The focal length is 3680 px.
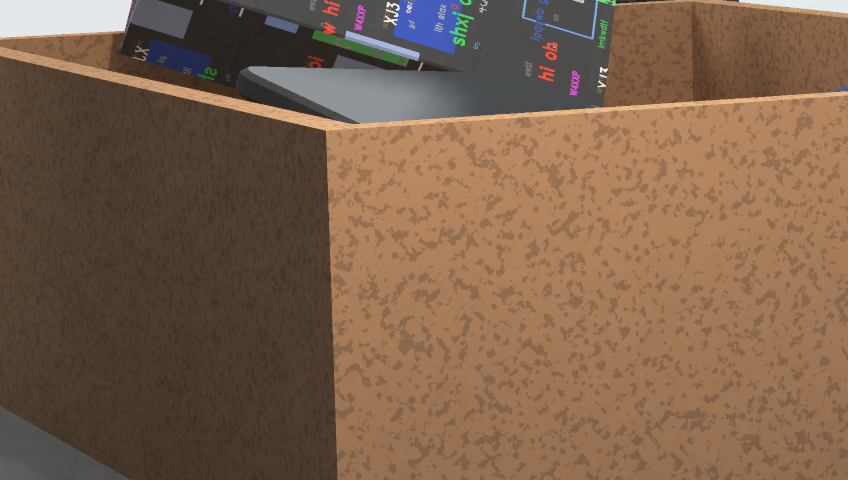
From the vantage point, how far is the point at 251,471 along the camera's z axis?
3.276 feet

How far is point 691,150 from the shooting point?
3.153 feet

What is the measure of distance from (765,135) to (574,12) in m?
0.350

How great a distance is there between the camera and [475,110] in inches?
45.19

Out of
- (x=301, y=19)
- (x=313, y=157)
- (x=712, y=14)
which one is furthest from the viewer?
(x=712, y=14)

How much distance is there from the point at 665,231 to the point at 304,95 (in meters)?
0.173

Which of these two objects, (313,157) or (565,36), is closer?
(313,157)

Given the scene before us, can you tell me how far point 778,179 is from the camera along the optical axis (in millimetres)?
971

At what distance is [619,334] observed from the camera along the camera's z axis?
0.959 meters

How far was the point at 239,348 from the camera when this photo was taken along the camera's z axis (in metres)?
1.000

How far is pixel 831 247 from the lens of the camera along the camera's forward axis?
38.55 inches

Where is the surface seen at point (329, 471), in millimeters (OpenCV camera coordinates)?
(-24, 59, 939)

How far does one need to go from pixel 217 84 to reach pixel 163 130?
27.2 centimetres

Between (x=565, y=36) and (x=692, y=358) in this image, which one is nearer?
(x=692, y=358)

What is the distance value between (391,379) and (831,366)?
0.414 ft

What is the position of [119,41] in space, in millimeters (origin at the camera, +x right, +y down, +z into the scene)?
(-108, -70, 1305)

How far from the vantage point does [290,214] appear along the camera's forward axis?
953mm

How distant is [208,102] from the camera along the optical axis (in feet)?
3.325

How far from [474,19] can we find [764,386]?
1.137 ft

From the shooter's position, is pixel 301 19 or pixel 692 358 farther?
pixel 301 19

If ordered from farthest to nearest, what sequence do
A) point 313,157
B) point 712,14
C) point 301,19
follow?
point 712,14 > point 301,19 > point 313,157

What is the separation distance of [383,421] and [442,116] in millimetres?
206

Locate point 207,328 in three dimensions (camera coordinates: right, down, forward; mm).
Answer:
(-60, 25, 1025)
